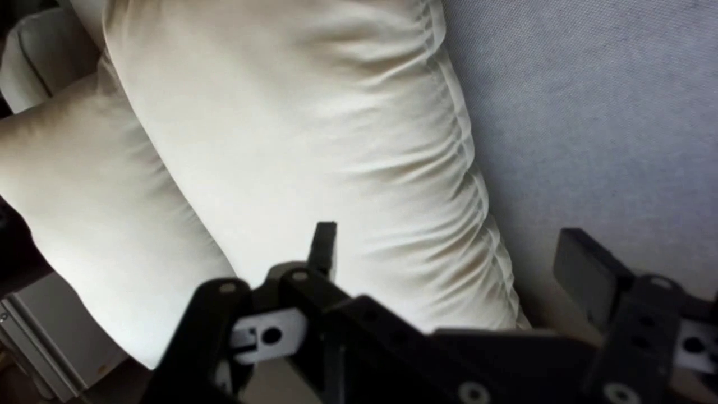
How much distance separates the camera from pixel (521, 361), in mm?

About 88 millimetres from the camera.

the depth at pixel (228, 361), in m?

I'd estimate 0.090 metres.

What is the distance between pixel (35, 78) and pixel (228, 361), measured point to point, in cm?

The distance is about 65.6 centimetres.

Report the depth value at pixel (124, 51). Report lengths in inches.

Its depth is about 11.4 inches.

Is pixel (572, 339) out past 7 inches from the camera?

No.

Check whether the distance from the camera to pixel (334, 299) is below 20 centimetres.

Yes.

